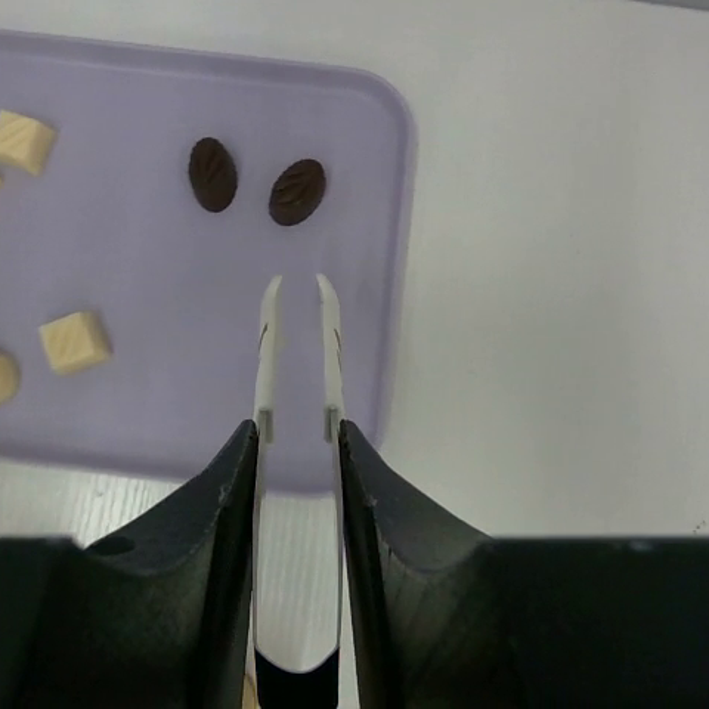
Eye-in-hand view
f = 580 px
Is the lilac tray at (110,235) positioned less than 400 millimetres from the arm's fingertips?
Yes.
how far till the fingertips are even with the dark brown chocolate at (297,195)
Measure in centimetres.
16.7 centimetres.
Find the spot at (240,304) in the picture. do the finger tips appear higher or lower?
Lower.
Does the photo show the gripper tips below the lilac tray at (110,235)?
Yes.
